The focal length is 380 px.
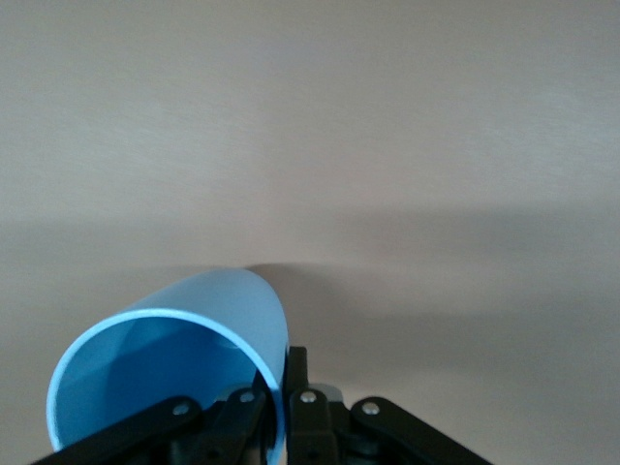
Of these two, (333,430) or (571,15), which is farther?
(571,15)

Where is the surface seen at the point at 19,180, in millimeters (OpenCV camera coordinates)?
(-186, -34, 235)

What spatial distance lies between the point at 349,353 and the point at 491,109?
17.0 centimetres

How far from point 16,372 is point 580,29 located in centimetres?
41.2

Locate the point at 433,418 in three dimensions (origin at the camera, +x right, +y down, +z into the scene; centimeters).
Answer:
(8.0, 12.2, 24.5)

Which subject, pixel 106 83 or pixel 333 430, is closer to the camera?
pixel 333 430

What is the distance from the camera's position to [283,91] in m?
0.22

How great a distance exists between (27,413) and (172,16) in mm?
281

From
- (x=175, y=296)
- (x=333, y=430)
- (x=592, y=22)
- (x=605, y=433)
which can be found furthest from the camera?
(x=605, y=433)

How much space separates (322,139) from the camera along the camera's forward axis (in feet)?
0.73

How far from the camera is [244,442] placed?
9.2cm

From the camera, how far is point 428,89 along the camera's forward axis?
0.705 feet

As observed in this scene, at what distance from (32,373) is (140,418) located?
212mm

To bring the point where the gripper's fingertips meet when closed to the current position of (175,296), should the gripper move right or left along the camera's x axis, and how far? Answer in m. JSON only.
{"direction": "left", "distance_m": 0.037}

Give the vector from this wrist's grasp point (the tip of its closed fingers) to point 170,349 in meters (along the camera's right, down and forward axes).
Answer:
(-0.060, -0.002, 0.023)

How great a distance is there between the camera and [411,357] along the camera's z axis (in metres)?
0.24

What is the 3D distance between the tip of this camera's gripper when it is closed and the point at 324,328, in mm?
78

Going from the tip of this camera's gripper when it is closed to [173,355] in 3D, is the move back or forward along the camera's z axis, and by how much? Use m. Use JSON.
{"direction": "forward", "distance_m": 0.023}

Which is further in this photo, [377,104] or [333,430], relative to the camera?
[377,104]

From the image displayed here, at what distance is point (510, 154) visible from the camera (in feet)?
0.71

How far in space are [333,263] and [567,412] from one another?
0.18 metres

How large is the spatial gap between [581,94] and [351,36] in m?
0.14

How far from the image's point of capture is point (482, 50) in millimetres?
210

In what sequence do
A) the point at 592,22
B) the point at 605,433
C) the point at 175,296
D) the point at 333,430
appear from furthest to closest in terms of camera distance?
the point at 605,433, the point at 592,22, the point at 175,296, the point at 333,430

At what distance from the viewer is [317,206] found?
228 millimetres

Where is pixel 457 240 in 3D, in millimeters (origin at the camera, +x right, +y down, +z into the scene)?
(88, 4, 227)

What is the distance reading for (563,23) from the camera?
0.676 ft
